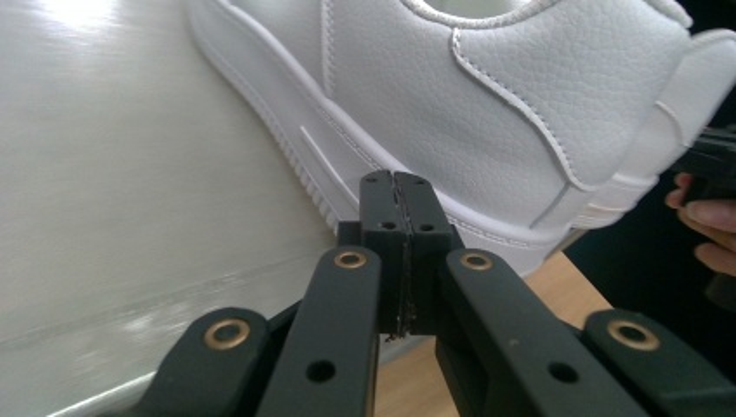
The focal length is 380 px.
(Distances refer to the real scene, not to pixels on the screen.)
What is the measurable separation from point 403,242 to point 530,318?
0.106 feet

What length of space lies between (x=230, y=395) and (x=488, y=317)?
41 millimetres

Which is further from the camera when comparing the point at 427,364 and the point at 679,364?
the point at 427,364

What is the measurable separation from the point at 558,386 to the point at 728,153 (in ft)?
0.80

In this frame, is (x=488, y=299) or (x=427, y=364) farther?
(x=427, y=364)

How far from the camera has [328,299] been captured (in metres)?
0.07

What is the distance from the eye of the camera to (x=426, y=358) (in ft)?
1.15

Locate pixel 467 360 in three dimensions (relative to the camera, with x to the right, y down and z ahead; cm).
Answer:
(2.0, 3.0, 7.4)

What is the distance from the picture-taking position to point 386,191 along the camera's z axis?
0.343ft

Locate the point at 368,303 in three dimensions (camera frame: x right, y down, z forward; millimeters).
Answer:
(0, 17, 65)

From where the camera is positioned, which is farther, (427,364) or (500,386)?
(427,364)

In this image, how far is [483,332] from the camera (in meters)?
0.06

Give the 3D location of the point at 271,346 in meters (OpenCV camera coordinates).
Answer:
(-0.016, 0.023, 0.063)

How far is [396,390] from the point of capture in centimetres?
31.8

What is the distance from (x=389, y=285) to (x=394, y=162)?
64 millimetres

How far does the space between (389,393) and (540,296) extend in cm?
26.9

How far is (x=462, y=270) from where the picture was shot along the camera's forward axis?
0.07 meters

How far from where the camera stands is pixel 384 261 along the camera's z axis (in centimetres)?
8.7

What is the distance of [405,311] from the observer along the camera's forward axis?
0.09 metres

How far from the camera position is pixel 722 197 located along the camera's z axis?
22.5cm

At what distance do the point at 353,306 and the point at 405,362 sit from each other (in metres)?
0.30
